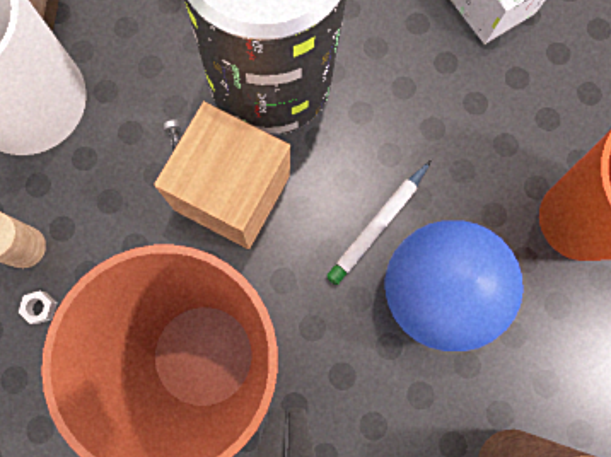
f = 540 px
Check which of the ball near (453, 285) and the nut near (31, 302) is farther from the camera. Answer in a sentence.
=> That's the nut.
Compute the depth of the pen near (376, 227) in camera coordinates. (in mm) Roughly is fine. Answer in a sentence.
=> It's roughly 307 mm from the lens.
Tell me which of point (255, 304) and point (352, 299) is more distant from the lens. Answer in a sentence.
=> Point (352, 299) is farther.
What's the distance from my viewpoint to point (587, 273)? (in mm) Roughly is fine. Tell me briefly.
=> Close to 315 mm.
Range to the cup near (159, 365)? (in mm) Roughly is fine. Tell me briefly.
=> 290 mm.
